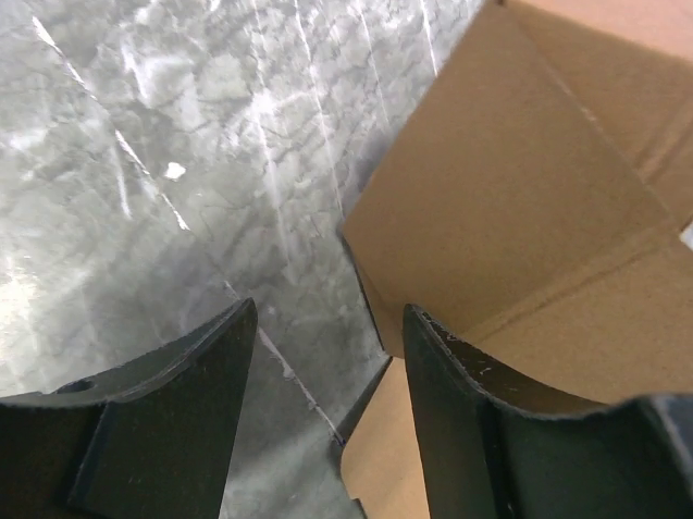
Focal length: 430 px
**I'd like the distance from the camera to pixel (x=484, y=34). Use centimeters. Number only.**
10.0

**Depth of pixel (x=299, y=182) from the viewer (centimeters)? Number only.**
17.4

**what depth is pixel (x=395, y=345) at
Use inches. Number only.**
7.0

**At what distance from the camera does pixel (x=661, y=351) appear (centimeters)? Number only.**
9.1

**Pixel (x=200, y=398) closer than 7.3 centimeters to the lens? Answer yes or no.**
No.

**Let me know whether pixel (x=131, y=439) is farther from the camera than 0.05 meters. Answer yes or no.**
Yes.

